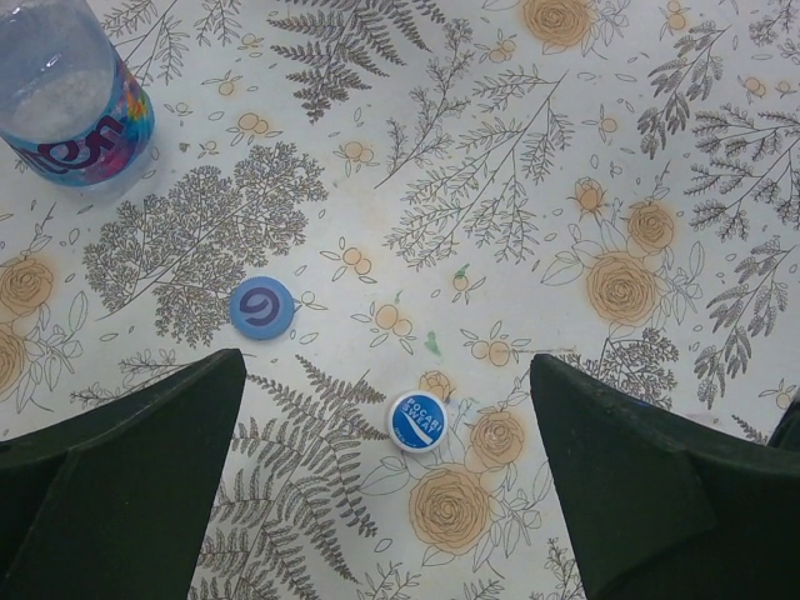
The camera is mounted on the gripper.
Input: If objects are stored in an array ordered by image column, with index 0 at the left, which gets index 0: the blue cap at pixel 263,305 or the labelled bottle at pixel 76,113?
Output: the labelled bottle
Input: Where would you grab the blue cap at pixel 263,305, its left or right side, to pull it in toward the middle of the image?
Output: right
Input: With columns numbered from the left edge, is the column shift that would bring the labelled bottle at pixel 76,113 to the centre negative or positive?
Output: positive
